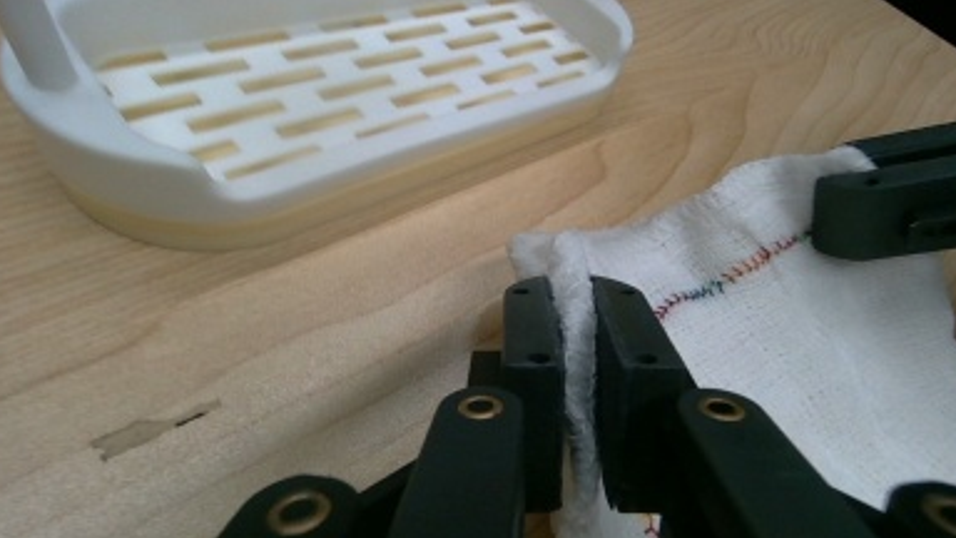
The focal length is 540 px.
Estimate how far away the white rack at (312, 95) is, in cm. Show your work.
Physical span ≈ 13.8 cm
Edges: (33, 123), (581, 123)
Apparent span = 581 - 33 = 548 px
Depth = focal length × physical span / apparent span = 540 × 13.8 / 548 = 13.6 cm
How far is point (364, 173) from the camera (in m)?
0.128
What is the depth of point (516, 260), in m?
0.122
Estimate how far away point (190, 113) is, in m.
0.124
